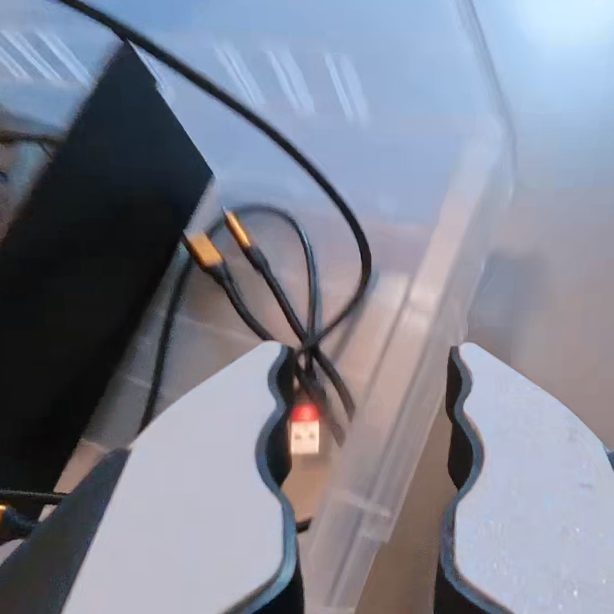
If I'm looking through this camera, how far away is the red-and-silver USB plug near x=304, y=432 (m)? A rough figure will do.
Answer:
The camera sees the red-and-silver USB plug near x=304, y=432 at a depth of 0.22 meters.
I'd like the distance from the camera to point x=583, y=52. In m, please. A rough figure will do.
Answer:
Point x=583, y=52 is at a depth of 0.25 meters.
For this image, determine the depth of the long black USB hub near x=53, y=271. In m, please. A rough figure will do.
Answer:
The camera sees the long black USB hub near x=53, y=271 at a depth of 0.23 meters.
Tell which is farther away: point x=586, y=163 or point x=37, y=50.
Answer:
Of point x=586, y=163 and point x=37, y=50, the one with the larger depth is point x=37, y=50.
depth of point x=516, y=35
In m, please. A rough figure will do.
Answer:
From where the picture was taken, point x=516, y=35 is about 0.27 meters away.
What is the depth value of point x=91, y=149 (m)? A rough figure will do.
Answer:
The estimated depth of point x=91, y=149 from the camera is 0.24 meters.
